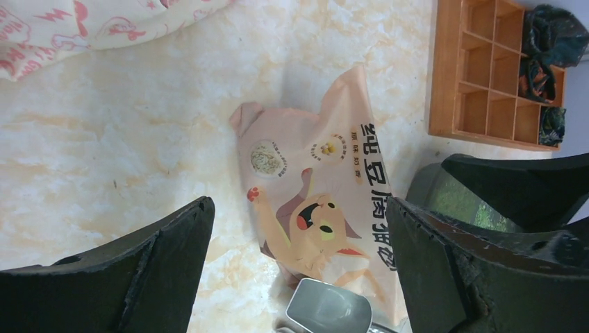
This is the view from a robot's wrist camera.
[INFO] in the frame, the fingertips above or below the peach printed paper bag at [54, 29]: below
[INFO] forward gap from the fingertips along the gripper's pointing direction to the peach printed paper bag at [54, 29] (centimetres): 18.6
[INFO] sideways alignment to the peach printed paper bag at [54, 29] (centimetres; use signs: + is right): -22.2
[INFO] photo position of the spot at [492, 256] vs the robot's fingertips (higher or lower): lower
